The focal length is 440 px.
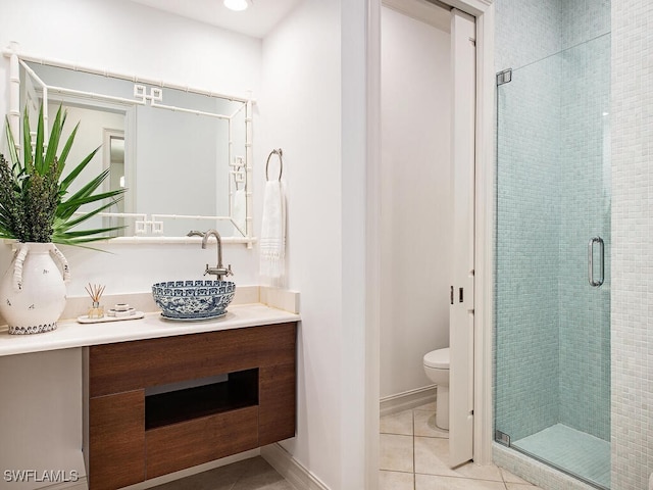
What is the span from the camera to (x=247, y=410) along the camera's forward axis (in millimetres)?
1909

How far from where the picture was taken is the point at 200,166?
2.24 m

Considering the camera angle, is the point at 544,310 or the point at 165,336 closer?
the point at 165,336

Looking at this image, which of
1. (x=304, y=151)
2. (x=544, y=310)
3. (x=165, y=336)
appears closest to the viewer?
(x=165, y=336)

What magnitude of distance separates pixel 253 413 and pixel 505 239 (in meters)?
1.52

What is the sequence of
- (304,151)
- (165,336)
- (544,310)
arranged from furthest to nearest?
1. (544,310)
2. (304,151)
3. (165,336)

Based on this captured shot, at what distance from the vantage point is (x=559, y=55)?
7.46 ft

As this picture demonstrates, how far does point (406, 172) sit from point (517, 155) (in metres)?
0.79

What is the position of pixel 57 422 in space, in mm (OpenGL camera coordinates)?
(-1148, -756, -1860)

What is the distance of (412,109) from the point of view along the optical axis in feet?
9.73

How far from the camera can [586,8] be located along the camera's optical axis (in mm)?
2551

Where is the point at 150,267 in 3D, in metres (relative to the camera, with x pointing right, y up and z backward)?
(-0.86, -0.11, -2.12)

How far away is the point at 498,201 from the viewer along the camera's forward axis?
2.27 meters

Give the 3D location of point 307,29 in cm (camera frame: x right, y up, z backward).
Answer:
(-9, 98, -198)

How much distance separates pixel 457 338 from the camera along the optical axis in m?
2.17

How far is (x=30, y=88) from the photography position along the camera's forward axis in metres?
1.84

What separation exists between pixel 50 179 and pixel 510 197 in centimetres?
211

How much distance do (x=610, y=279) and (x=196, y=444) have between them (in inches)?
77.2

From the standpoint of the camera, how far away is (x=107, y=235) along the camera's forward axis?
2.02 m

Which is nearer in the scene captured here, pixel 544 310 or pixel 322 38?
pixel 322 38

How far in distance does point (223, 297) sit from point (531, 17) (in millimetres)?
2250

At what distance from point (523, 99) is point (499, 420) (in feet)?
5.53

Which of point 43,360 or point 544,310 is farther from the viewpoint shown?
point 544,310
